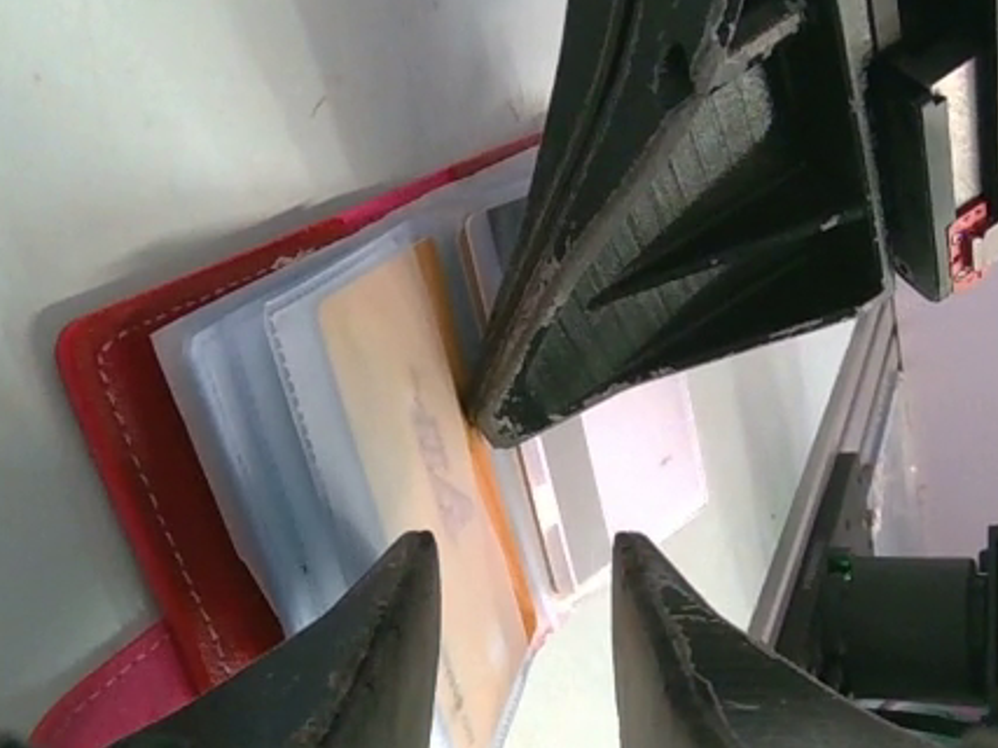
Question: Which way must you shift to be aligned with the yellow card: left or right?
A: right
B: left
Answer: B

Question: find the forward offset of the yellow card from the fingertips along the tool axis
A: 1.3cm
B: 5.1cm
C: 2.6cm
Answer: C

